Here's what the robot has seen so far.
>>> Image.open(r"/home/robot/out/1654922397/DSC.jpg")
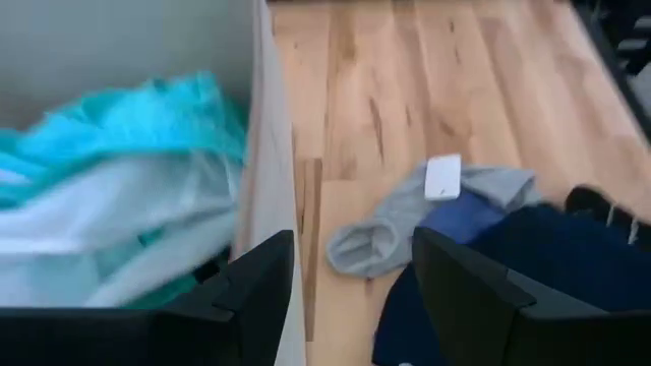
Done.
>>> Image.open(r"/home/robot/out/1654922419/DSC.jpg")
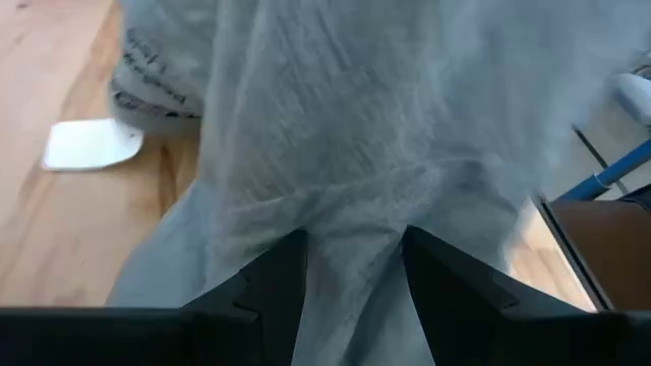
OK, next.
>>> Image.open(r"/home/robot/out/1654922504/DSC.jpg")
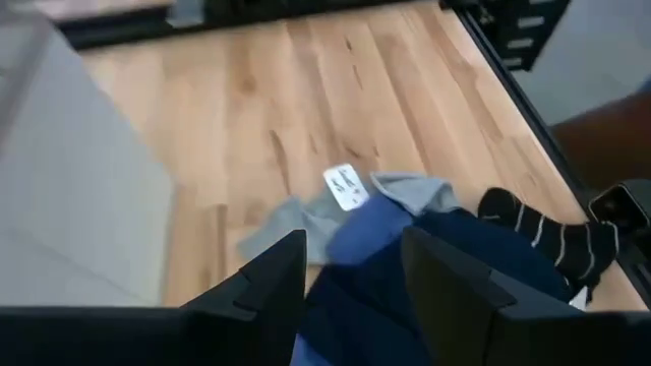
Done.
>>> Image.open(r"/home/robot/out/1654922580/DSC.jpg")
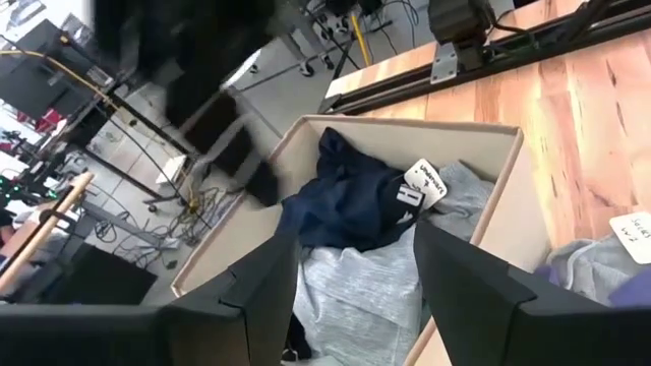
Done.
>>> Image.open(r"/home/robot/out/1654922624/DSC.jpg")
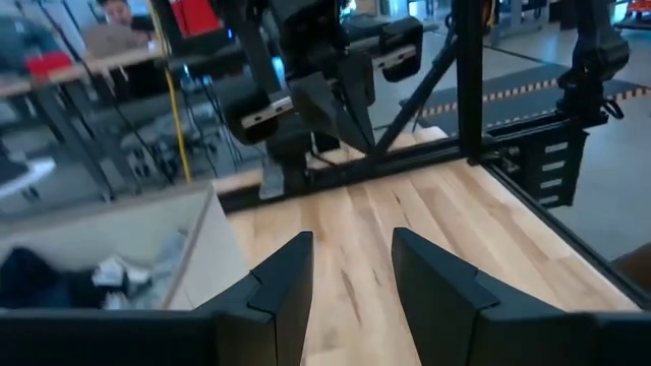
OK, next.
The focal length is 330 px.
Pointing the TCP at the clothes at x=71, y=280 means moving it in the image down.
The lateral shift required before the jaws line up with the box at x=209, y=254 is 12.4cm left.
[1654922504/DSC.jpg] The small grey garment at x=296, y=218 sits 21.3cm from the gripper's fingertips.
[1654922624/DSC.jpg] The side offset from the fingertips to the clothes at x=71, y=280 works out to 29.7cm left.
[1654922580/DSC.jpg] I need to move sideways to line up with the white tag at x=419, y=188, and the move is 8.9cm right.
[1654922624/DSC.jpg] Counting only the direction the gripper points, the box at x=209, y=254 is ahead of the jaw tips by 17.4cm.
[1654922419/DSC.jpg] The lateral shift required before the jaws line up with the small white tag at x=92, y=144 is 14.6cm left.
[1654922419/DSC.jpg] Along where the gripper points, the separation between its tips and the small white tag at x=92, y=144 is 8.7cm.
